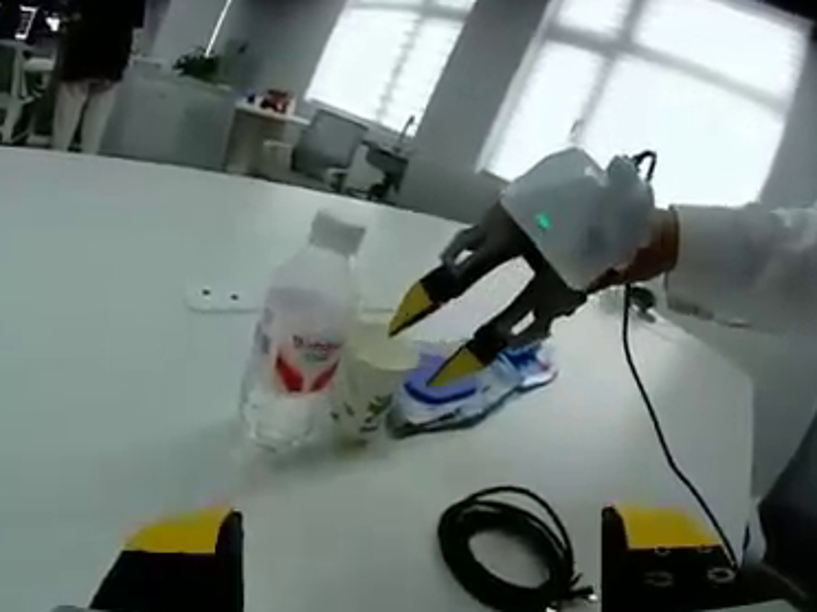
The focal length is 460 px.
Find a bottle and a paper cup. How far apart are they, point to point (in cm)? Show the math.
Bottle: pixel (308, 310), depth ≈ 27.0 cm
Paper cup: pixel (376, 360), depth ≈ 36.1 cm
Difference in the image plane ≈ 5.1 cm
Depth difference = 36.1 - 27.0 = 9.1 cm
Straight-line distance = √(difference in the image plane² + depth difference²) = √(5.1² + 9.1²) = 10.4 cm
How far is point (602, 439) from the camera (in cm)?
54.8
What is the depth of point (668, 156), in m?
2.211
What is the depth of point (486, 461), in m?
0.415
